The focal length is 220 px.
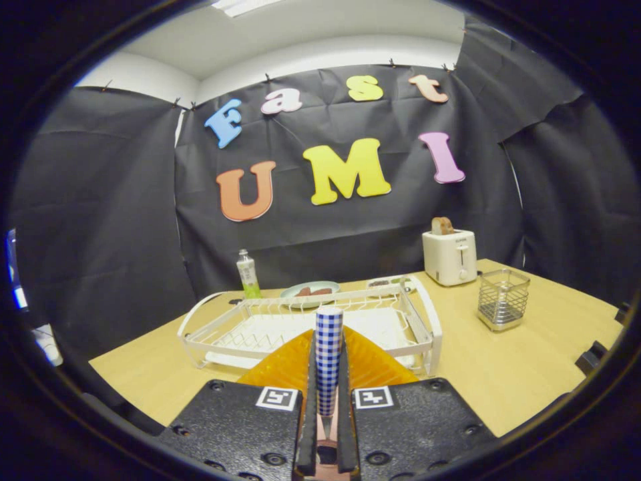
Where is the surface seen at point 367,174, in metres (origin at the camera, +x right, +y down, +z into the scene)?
(0.204, -0.333, 0.892)

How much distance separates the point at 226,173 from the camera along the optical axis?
95.0cm

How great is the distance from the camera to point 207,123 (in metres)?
0.96

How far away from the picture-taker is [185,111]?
3.122 ft

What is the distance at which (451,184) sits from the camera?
0.82 meters

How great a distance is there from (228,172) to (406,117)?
0.94 m

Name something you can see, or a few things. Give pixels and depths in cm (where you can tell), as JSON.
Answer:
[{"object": "white toaster", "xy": [449, 258], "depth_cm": 53.1}, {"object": "spoon", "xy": [328, 325]}, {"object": "green bottle", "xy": [248, 274], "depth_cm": 65.5}, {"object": "metal mesh basket", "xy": [502, 299]}, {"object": "white wire dish rack", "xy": [431, 328]}, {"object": "orange ribbed plate", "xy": [374, 366], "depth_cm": 8.6}]

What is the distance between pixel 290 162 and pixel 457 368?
3.321 feet

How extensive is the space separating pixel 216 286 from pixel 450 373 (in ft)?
3.42

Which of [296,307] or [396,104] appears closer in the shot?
[296,307]

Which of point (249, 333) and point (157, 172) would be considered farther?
point (157, 172)

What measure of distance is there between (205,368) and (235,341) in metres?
0.10

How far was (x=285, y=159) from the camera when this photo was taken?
36.66 inches

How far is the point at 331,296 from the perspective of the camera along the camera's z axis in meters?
0.48

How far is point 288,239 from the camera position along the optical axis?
3.053 feet

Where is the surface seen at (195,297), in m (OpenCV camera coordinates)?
(-0.653, 0.334, 0.948)

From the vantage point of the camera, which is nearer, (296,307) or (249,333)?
(249,333)

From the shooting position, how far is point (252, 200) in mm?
944
